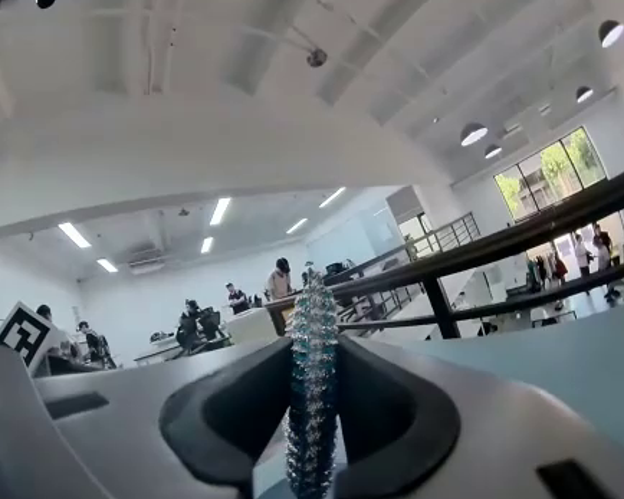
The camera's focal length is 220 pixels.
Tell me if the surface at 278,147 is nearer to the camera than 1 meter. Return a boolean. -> false
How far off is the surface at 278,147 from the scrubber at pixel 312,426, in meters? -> About 2.84 meters.
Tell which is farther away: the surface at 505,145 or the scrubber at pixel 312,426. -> The surface at 505,145 is further away.
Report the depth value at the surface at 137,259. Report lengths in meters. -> I'd say 4.87 meters.
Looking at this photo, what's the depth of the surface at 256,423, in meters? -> About 0.08 meters.
